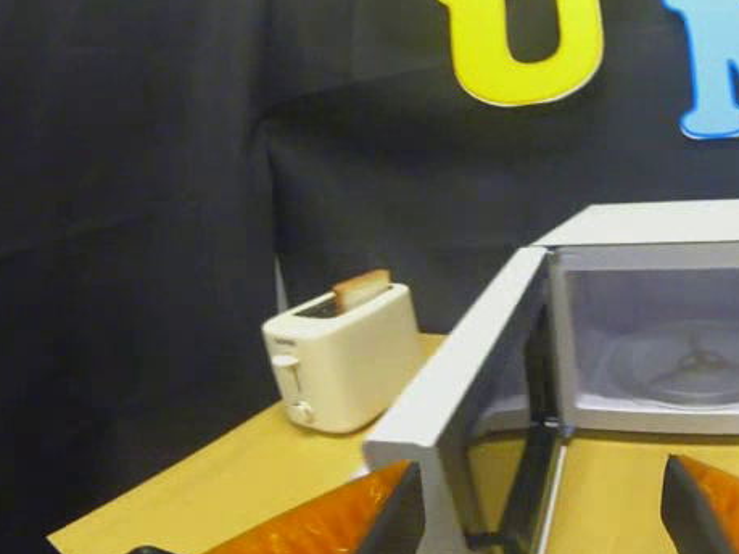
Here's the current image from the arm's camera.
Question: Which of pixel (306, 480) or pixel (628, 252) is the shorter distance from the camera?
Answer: pixel (628, 252)

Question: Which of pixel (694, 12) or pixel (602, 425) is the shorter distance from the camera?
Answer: pixel (602, 425)

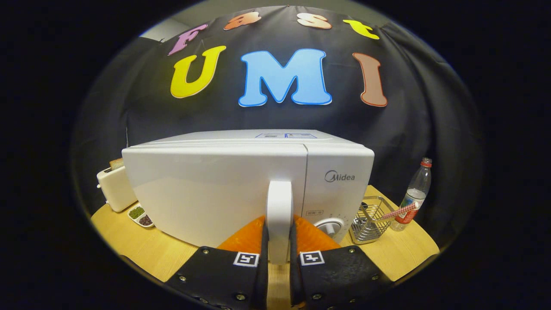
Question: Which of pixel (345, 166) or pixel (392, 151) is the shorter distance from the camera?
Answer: pixel (345, 166)

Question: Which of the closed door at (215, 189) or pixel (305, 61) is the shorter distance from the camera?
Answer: the closed door at (215, 189)

